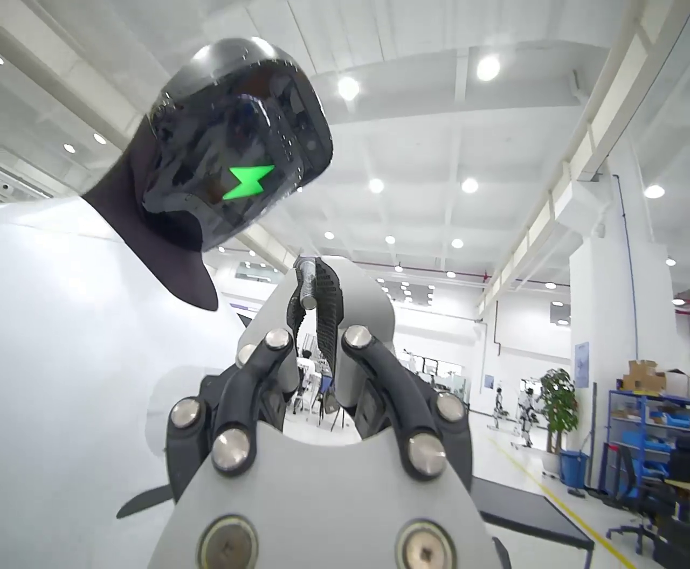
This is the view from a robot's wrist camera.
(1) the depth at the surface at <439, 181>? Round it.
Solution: 560 centimeters
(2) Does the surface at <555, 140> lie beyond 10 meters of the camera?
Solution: no
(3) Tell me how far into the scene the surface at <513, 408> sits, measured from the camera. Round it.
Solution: 698 centimeters
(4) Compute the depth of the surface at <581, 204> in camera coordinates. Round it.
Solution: 428 centimeters
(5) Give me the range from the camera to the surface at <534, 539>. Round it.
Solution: 64 centimeters
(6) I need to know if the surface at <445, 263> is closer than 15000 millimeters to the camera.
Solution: yes
